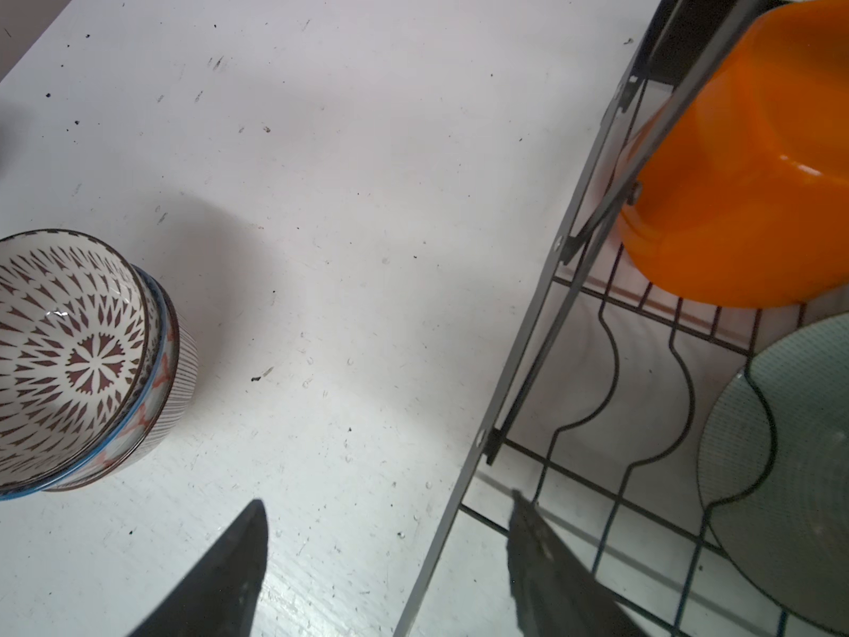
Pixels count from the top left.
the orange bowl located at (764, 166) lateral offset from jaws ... right: 6 inches
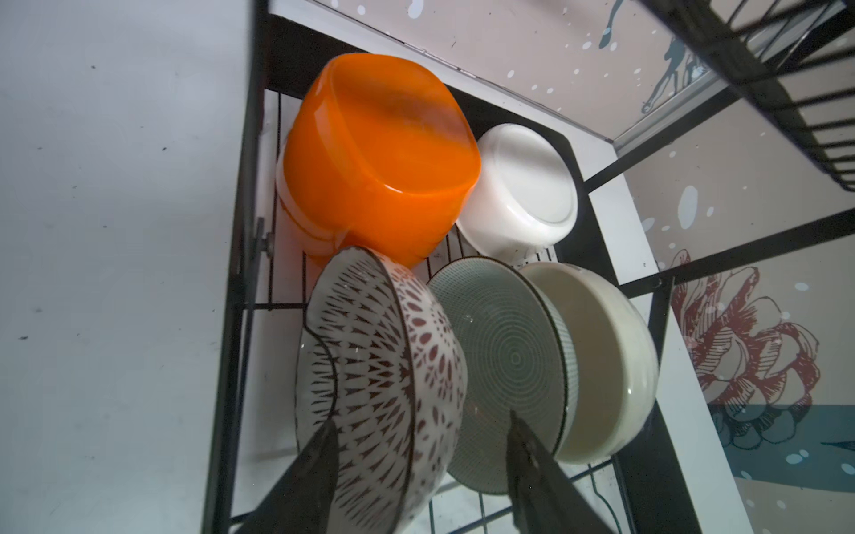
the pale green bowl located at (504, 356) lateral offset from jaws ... right: 2 inches
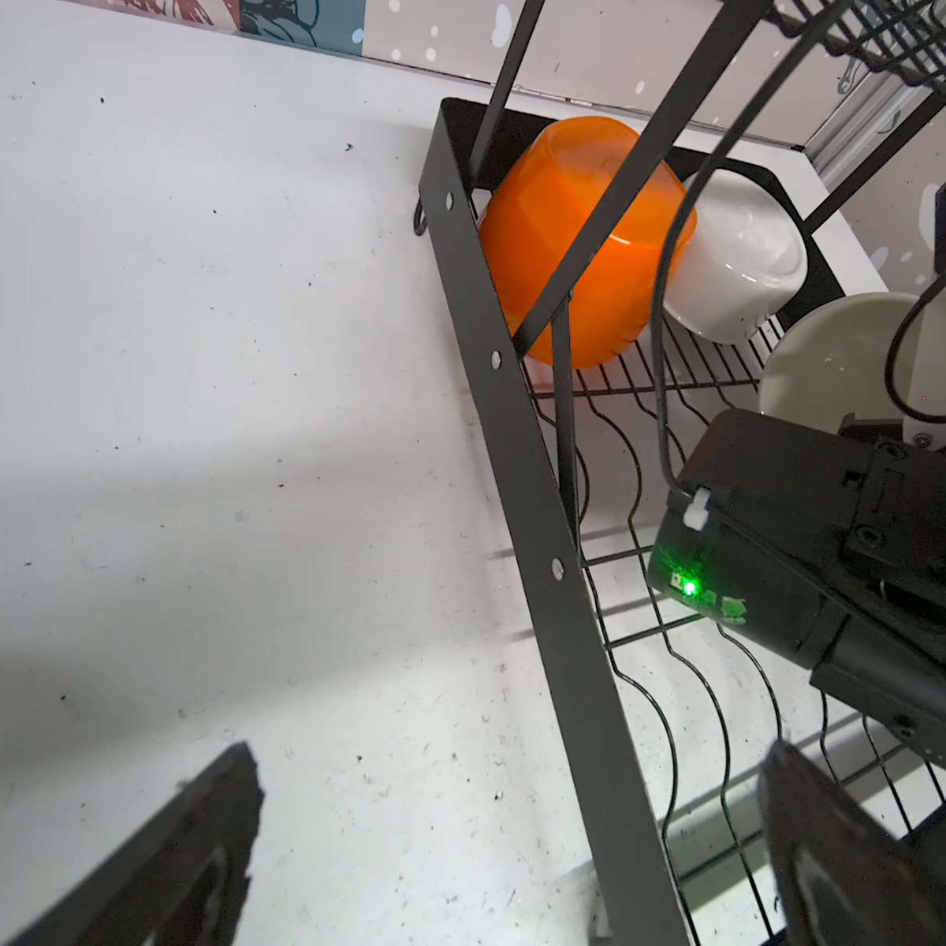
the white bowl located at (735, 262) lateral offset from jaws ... right: 6 inches
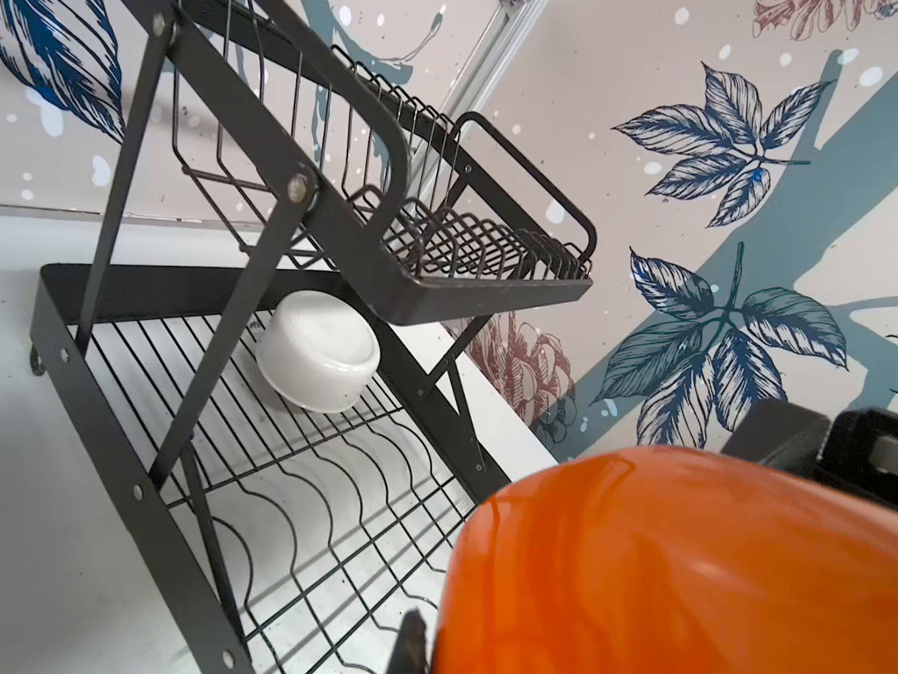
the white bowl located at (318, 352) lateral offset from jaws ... left: 4 inches
